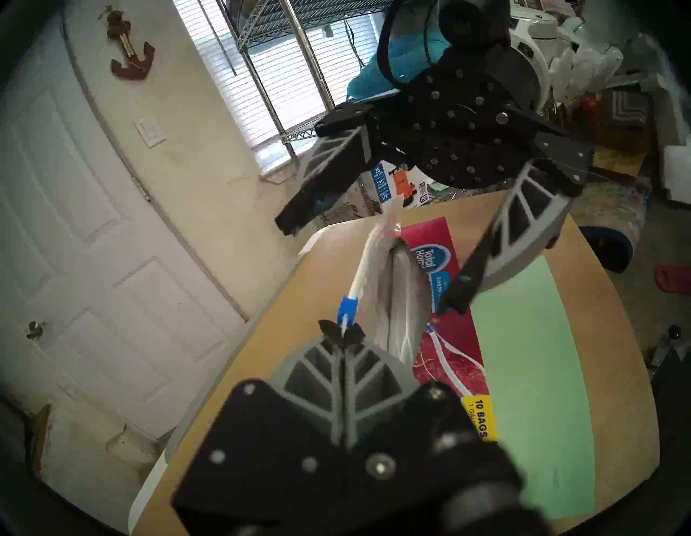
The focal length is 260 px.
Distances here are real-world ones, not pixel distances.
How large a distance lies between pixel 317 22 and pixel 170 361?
1.572 meters

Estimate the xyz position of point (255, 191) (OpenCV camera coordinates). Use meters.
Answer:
(-0.364, -0.307, 1.056)

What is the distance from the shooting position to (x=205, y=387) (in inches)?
12.86

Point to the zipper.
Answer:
[345, 306]

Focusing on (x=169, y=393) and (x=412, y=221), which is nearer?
(x=412, y=221)

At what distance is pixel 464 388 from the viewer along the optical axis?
21.7 cm

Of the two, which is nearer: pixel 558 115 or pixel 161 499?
pixel 161 499

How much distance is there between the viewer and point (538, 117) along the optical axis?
0.114m

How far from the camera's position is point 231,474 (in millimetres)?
49

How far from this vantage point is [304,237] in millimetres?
1226

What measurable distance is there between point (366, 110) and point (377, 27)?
58.63 inches

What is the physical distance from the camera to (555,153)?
98 mm

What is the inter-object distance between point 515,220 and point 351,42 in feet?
4.806

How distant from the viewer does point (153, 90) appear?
75.4cm

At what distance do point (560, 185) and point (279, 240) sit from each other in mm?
1146

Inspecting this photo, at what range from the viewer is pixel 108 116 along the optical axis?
0.710 meters

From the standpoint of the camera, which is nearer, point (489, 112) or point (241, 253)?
point (489, 112)

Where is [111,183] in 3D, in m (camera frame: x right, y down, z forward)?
(-0.837, -0.299, 0.802)
